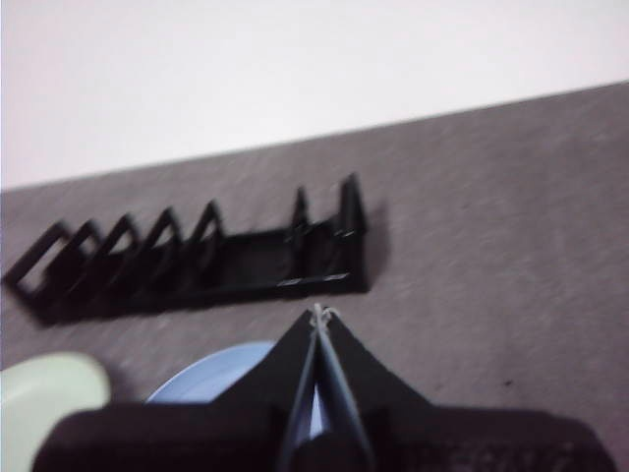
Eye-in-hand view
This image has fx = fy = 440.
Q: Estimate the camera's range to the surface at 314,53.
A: About 0.723 meters
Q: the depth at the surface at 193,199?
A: About 0.718 meters
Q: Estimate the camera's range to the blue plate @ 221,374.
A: About 0.401 meters
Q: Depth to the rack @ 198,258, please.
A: About 0.548 meters
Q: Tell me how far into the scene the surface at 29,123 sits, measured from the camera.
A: About 0.865 meters
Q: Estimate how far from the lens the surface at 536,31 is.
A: About 0.659 meters
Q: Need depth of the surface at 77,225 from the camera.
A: About 0.736 meters
